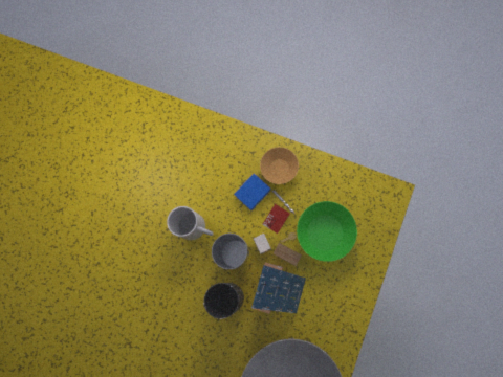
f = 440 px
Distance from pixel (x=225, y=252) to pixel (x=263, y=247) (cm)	10.8
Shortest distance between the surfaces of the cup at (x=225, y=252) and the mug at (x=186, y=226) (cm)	3.0
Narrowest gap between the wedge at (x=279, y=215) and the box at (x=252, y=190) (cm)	3.5
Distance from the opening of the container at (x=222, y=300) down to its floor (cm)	14.0
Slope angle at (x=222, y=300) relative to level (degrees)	0
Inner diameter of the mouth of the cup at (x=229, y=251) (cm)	8.4
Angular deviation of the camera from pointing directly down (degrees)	13
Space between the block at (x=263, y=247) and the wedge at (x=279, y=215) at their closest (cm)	2.1
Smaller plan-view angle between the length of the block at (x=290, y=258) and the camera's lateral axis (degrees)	29
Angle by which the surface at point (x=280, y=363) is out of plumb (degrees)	90
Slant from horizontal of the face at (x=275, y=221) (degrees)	13
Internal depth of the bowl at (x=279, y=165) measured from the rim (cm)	3.6
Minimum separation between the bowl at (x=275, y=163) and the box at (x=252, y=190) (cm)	1.5
